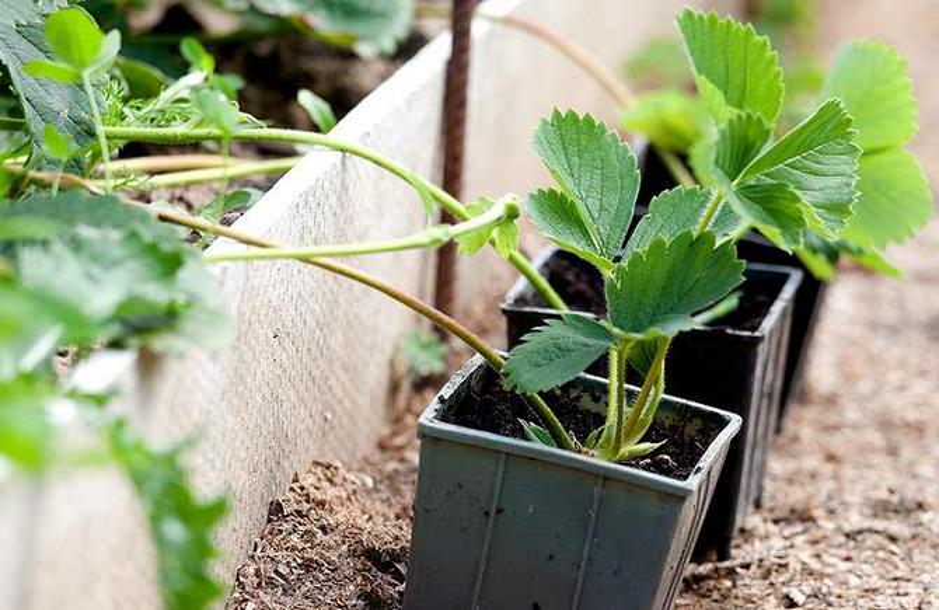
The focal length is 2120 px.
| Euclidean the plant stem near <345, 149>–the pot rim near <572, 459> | 14 centimetres |
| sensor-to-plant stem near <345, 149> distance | 72 centimetres |
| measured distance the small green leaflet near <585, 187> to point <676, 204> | 3 centimetres |
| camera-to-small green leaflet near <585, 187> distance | 70 centimetres |
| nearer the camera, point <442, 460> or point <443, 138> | point <442, 460> |
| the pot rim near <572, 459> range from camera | 66 centimetres |
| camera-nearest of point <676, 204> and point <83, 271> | point <83, 271> |
